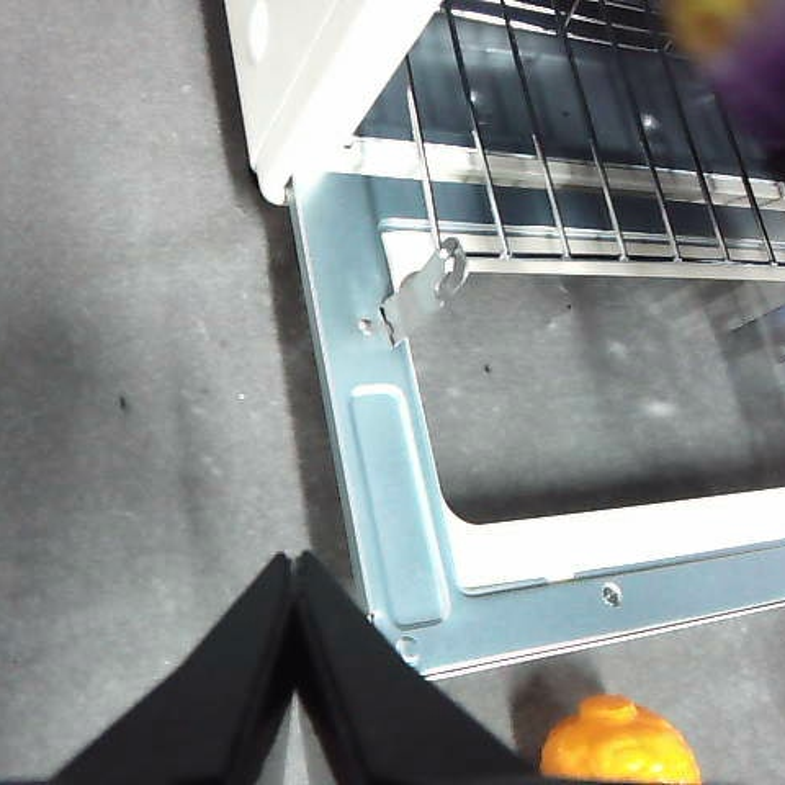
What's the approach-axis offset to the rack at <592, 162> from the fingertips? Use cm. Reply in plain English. In the gripper's forward direction, the gap from the tips to the rack at <592, 162> measures 22.2 centimetres.
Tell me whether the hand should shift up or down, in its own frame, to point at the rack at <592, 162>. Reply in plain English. To aim directly at the rack at <592, 162>, the end effector must shift, in its own frame, up.
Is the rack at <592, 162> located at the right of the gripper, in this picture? Yep
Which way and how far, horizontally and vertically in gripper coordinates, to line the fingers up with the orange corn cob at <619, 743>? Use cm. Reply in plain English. To center the orange corn cob at <619, 743> on the tool axis, the gripper moves 9.6 centimetres to the right and 10.6 centimetres down.
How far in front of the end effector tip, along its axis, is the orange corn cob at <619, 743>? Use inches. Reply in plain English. In the gripper's forward direction, the gap from the tips to the orange corn cob at <619, 743> measures 2.7 inches.
